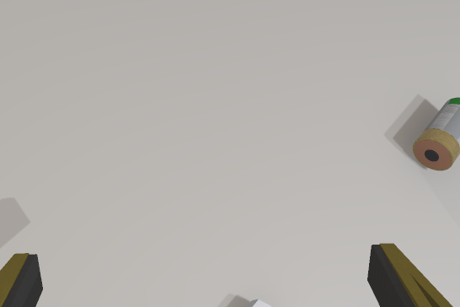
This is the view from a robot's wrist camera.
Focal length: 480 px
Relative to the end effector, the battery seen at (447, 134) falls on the right.
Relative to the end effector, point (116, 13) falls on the left.
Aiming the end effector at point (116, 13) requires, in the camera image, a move up.
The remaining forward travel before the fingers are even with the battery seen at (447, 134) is 0.177 m.
